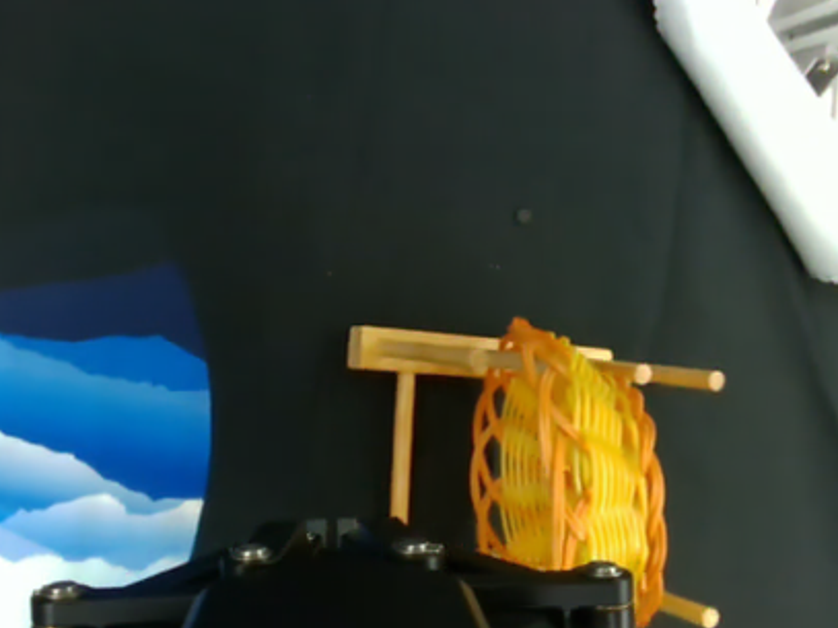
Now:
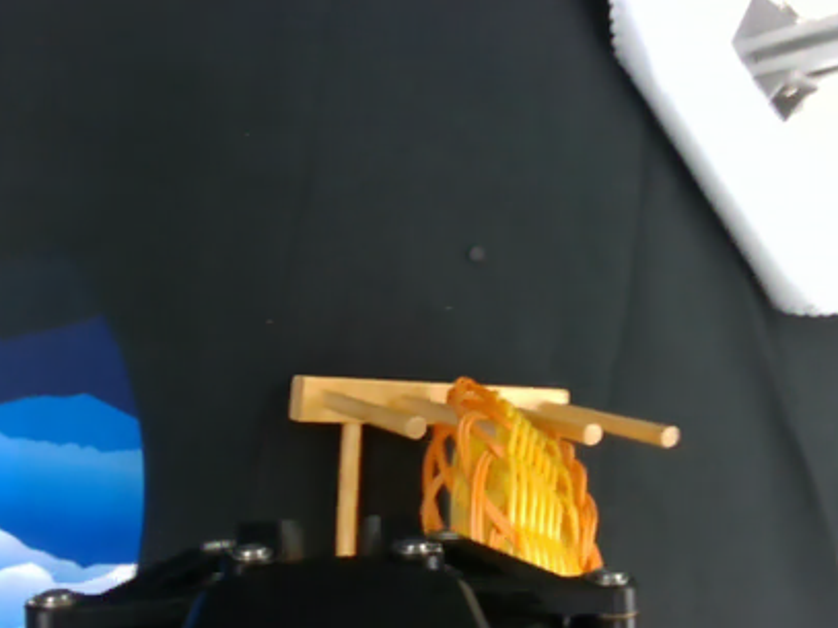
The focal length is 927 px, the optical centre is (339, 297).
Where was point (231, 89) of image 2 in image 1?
[294, 51]
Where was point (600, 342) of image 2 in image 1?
[642, 305]
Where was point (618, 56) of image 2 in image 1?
[660, 29]
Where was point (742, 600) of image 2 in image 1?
[782, 563]
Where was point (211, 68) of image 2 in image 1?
[275, 31]
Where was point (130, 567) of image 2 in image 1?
[195, 505]
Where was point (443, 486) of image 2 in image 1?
[493, 438]
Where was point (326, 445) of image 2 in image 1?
[382, 392]
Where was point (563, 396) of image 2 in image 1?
[606, 354]
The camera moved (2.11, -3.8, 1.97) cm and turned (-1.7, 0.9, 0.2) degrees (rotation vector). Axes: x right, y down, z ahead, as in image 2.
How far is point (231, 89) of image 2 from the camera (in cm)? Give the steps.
Match in image 1: (294, 51)
Lens distortion: small
Without the rotation = (294, 51) rotated by (1.7, -0.9, -0.2) degrees = (278, 21)
Shift in y = 21 - 89 = -68 px
Pixels from centre = 21 - 297 = -276 px
Depth = (focal length × move down - pixels from centre × move ahead) / shift = (927 × (-3.8) - (-276) × 1.97) / (-68) = (-3522.6 - (-543.72)) / (-68) = -2978.88 / (-68) = 43.8 cm
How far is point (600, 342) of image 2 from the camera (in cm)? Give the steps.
Match in image 1: (642, 305)
Lens distortion: small
Without the rotation = (642, 305) rotated by (1.7, -0.9, -0.2) degrees = (626, 276)
Shift in y = 276 - 342 = -66 px
Pixels from centre = 276 - 297 = -21 px
Depth = (focal length × move down - pixels from centre × move ahead) / shift = (927 × (-3.8) - (-21) × 1.97) / (-66) = (-3522.6 - (-41.37)) / (-66) = -3481.23 / (-66) = 52.7 cm
